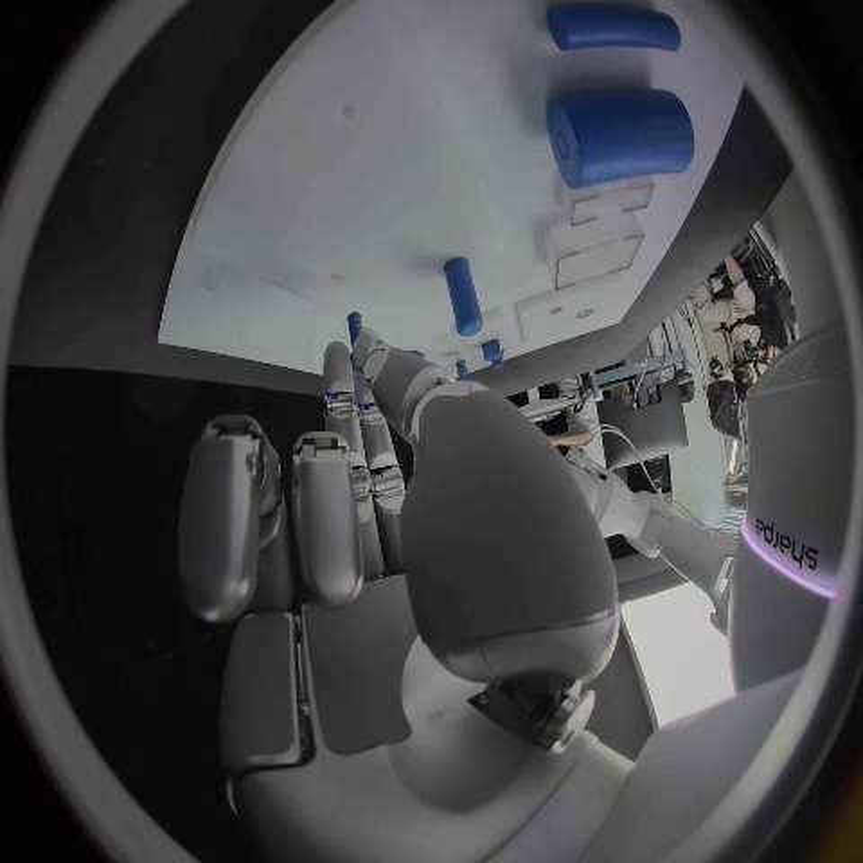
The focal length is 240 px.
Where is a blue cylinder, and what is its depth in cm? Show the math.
Pixel: (462, 295)
Opposite edges: (453, 259), (472, 334)
Span in the image = √((472 − 453)² + (334 − 259)²) = 77 px
Physical span ≈ 4.1 cm
Distance = focal length × physical span ÷ span in the image = 240 × 4.1 ÷ 77 = 12.8 cm
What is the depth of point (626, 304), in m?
0.24
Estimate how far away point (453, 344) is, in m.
0.28
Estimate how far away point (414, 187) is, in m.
0.09
